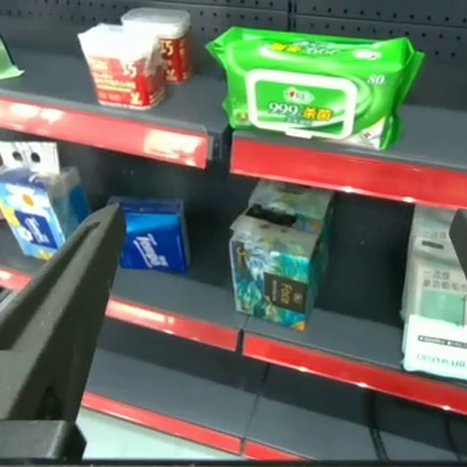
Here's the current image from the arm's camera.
**Question:** What's the depth to the green wet-wipe pack near [318, 86]? (in inches)
**Answer:** about 16.5 in

**Question:** Actual length of the green wet-wipe pack near [318, 86], please. (in inches)
**Answer:** about 7.1 in

**Question:** narrower than 2 in, the green wet-wipe pack near [318, 86]?
**Answer:** no

**Question:** What's the range from the camera to the teal box near [42, 199]? (in inches)
**Answer:** about 28.5 in

**Question:** What is the true 3D distance from the teal box near [42, 199] to the green wet-wipe pack near [318, 86]? (in inches)
**Answer:** about 20.9 in

